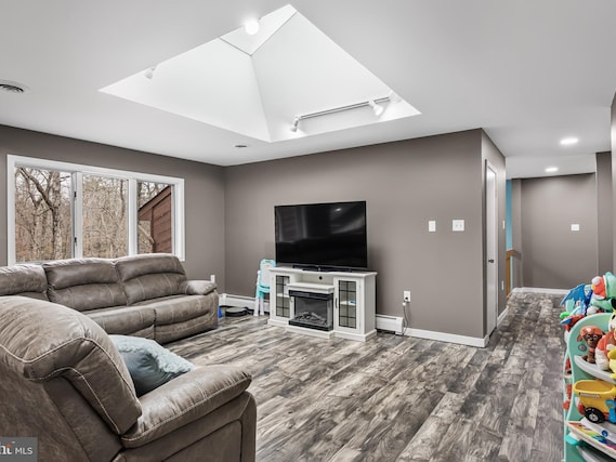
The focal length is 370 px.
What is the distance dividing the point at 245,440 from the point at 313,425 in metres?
0.90

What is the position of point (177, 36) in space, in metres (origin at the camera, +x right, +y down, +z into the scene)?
(-0.77, -1.14, 2.18)

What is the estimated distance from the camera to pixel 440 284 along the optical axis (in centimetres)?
428

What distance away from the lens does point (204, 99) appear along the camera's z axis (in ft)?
12.3

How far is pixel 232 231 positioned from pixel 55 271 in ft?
9.08

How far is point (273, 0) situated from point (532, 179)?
7575 mm

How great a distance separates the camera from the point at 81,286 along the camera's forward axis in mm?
4043

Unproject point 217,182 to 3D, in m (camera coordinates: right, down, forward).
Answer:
(-1.52, -0.81, 6.23)

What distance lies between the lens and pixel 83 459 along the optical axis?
1.11m

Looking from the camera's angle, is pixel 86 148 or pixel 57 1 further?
pixel 86 148

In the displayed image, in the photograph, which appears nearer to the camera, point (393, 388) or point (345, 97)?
point (393, 388)

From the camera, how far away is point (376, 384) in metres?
3.05

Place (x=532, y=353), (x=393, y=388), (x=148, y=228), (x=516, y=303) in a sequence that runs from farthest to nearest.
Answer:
(x=516, y=303) → (x=148, y=228) → (x=532, y=353) → (x=393, y=388)

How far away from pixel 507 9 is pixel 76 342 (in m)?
2.37

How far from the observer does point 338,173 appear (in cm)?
509

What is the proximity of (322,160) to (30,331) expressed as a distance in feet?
14.7

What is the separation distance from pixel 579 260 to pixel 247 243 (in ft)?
20.8

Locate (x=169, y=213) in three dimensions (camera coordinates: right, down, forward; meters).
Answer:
(-2.09, -0.26, 5.62)

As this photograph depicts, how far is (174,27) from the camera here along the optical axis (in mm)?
2081

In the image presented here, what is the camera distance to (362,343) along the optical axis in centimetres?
421

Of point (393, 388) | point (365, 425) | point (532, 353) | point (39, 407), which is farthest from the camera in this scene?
point (532, 353)

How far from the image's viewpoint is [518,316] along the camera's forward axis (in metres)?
5.55

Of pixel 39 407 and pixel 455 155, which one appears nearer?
pixel 39 407
